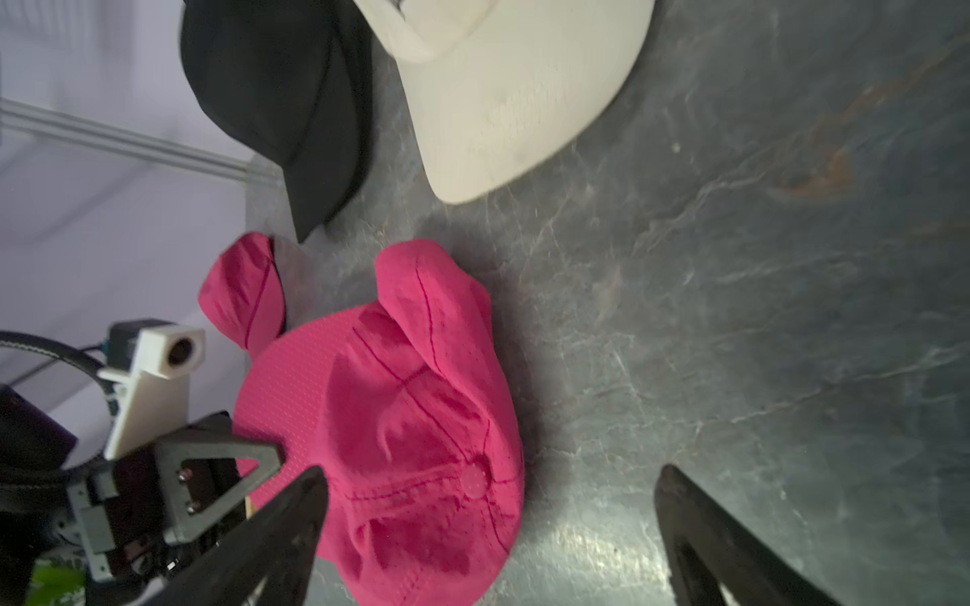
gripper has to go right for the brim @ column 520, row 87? Yes.
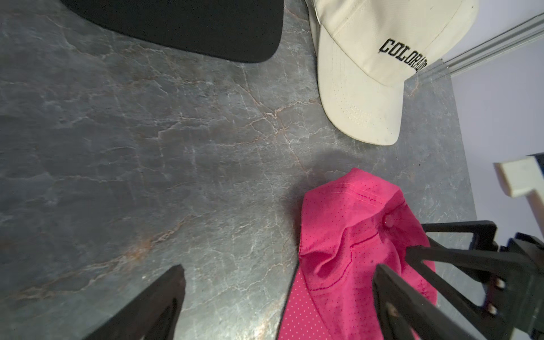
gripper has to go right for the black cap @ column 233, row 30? No.
